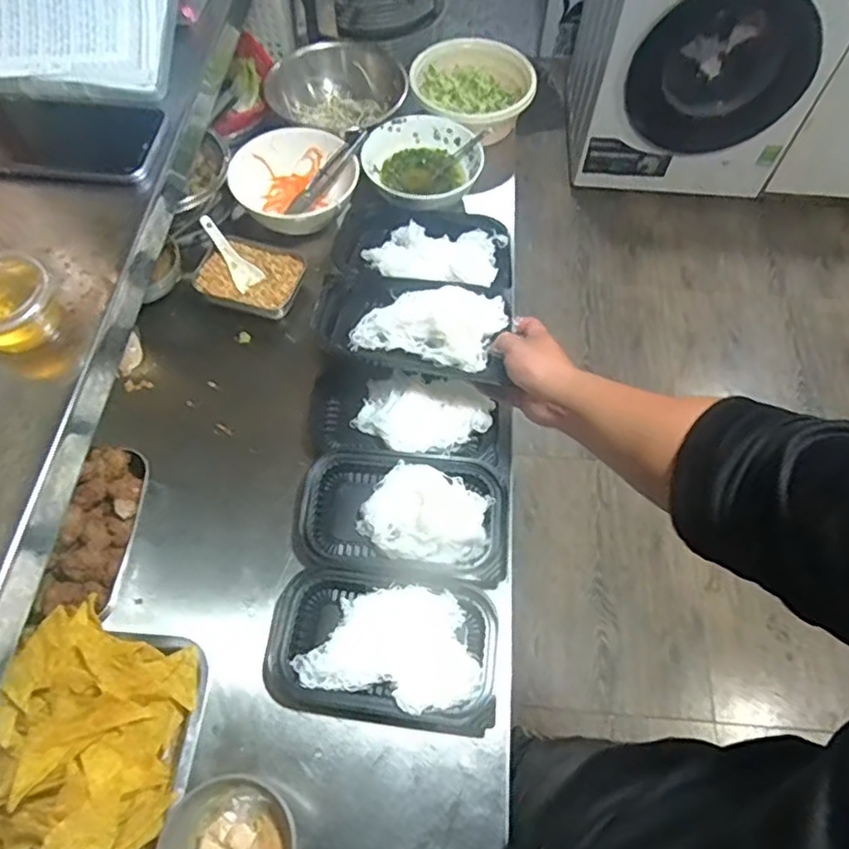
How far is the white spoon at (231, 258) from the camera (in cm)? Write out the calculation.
Edges: (199, 220), (260, 283)
Physical size across the line of sight ≈ 11.8 cm
Size in the image = √((260 − 199)² + (283 − 220)²) = 88 px
Focal length ≈ 630 px
Depth = focal length × physical size / size in the image = 630 × 11.8 / 88 = 84.5 cm
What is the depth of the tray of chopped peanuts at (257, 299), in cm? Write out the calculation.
Edges: (200, 263), (299, 290)
Physical size across the line of sight ≈ 13.8 cm
Size in the image = √((299 − 200)² + (290 − 263)²) = 103 px
Depth = focal length × physical size / size in the image = 630 × 13.8 / 103 = 84.4 cm
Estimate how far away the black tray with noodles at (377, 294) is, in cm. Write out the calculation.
Edges: (313, 322), (500, 359)
Physical size across the line of sight ≈ 21.8 cm
Size in the image = √((500 − 313)² + (359 − 322)²) = 191 px
Depth = focal length × physical size / size in the image = 630 × 21.8 / 191 = 71.9 cm
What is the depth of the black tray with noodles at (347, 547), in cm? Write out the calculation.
Edges: (296, 502), (507, 528)
Physical size across the line of sight ≈ 23.8 cm
Size in the image = √((507 − 296)² + (528 − 502)²) = 213 px
Depth = focal length × physical size / size in the image = 630 × 23.8 / 213 = 70.4 cm
